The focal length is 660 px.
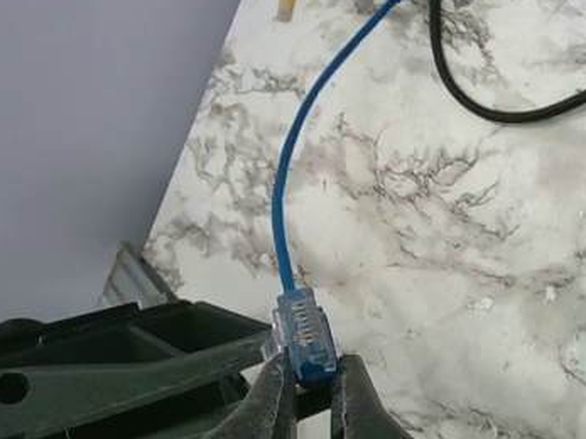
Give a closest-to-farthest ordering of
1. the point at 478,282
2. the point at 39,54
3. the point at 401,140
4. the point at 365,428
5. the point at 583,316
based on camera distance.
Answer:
the point at 365,428, the point at 583,316, the point at 478,282, the point at 401,140, the point at 39,54

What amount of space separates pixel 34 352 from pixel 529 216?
259 mm

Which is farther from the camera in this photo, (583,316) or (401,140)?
(401,140)

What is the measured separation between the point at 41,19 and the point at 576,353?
0.584 meters

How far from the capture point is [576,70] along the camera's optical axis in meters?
0.353

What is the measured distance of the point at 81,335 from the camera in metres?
0.199

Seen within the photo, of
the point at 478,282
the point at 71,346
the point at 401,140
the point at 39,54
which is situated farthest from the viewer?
the point at 39,54

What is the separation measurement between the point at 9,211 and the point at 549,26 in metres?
0.569

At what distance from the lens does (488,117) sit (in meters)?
0.388

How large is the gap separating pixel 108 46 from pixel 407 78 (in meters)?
0.370

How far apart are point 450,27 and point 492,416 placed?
253 millimetres

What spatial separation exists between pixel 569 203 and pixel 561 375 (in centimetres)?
8.9

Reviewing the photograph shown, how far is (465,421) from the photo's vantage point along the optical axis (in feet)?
1.141

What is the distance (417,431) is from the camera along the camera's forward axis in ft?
1.222

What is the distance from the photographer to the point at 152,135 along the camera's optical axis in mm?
761

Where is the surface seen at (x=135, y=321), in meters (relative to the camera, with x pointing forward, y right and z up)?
(0.206, -0.048, -0.032)

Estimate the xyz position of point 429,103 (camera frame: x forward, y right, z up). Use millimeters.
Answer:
(439, 91, 76)

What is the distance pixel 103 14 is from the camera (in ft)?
2.284

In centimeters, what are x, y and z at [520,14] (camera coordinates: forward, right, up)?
(39.5, 13.6, 12.2)

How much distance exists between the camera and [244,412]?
0.343 feet

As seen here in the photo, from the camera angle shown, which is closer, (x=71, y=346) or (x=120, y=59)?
(x=71, y=346)

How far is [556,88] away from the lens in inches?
14.16

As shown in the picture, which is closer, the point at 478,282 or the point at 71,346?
the point at 71,346
